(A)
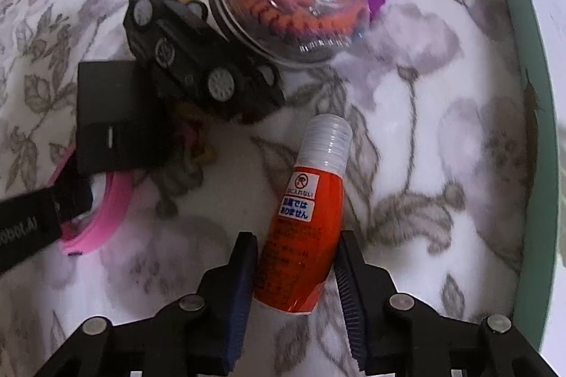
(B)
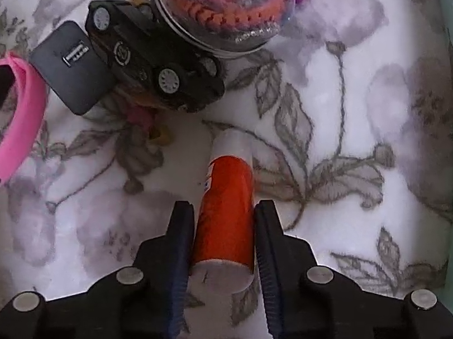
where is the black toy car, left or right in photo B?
left
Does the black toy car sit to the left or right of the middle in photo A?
left
